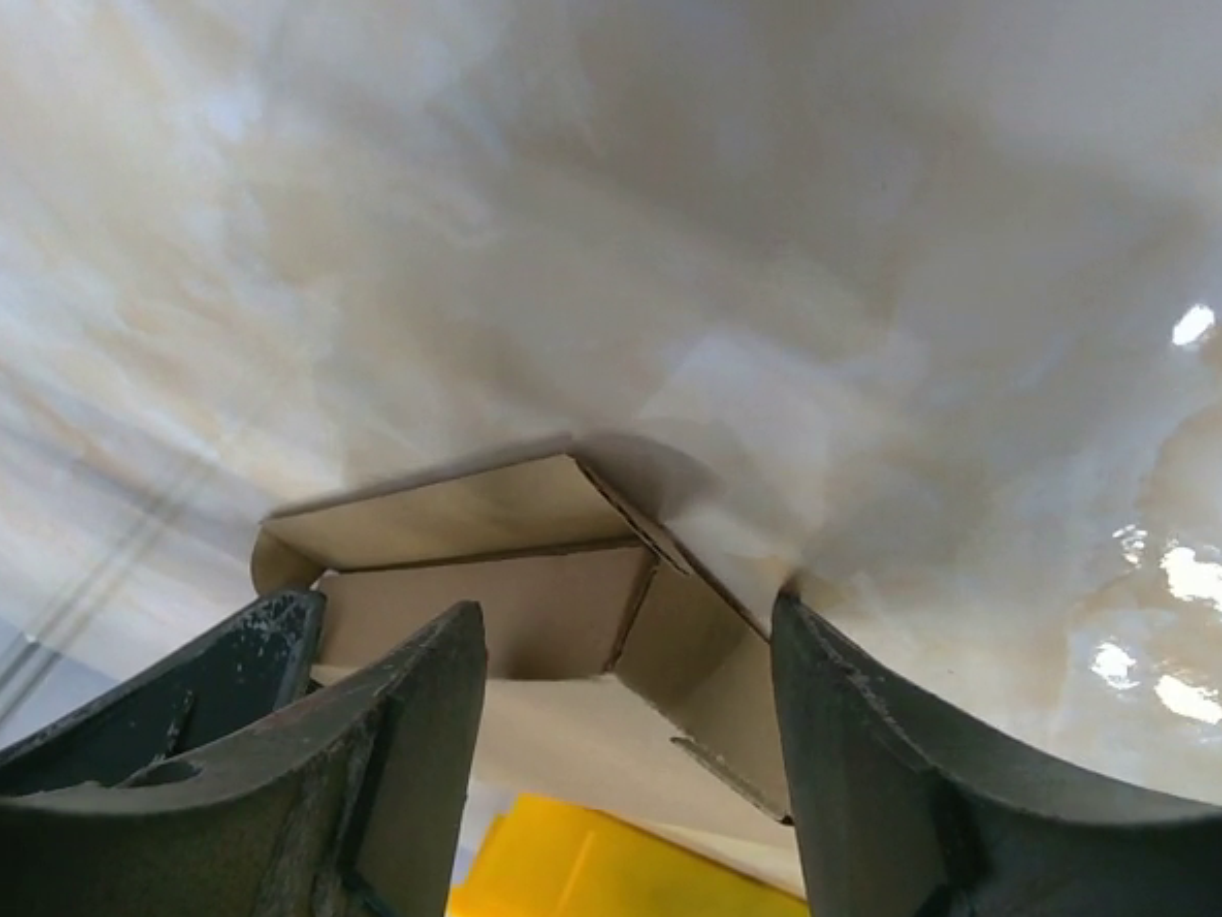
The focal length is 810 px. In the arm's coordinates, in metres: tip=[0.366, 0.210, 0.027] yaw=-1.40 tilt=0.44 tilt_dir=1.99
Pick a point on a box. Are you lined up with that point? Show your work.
Box: at (630, 697)
Spot straight below the gripper: (629, 612)
Gap right in the image ~ 0.008 m
Gap up in the image ~ 0.003 m
Image right, in the arm's axes = (cos(yaw), sin(yaw)) = (cos(-1.40), sin(-1.40)) = (0.170, -0.985)
Image up, in the arm's axes = (-sin(yaw), cos(yaw)) = (0.985, 0.170)
Move = gap right * image right + gap up * image up = 0.008 * (0.170, -0.985) + 0.003 * (0.985, 0.170) = (0.004, -0.007) m
Target = tip + move = (0.366, 0.210) + (0.004, -0.007) = (0.370, 0.203) m
Distance to move = sqrt(0.004**2 + (-0.007)**2) = 0.008 m
Lined up (within 0.02 m)? 0.008 < 0.02, so yes
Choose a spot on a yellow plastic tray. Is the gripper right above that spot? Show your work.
Yellow plastic tray: at (589, 893)
Spot straight below the gripper: (629, 612)
Gap right in the image ~ -0.010 m
Gap up in the image ~ -0.235 m
Image right, in the arm's axes = (cos(yaw), sin(yaw)) = (cos(-1.40), sin(-1.40)) = (0.170, -0.985)
Image up, in the arm's axes = (-sin(yaw), cos(yaw)) = (0.985, 0.170)
Move = gap right * image right + gap up * image up = -0.010 * (0.170, -0.985) + (-0.235) * (0.985, 0.170) = (-0.233, -0.030) m
Target = tip + move = (0.366, 0.210) + (-0.233, -0.030) = (0.133, 0.180) m
Distance to move = sqrt((-0.233)**2 + (-0.030)**2) = 0.235 m
Lined up (within 0.02 m)? 0.235 >= 0.02, so no
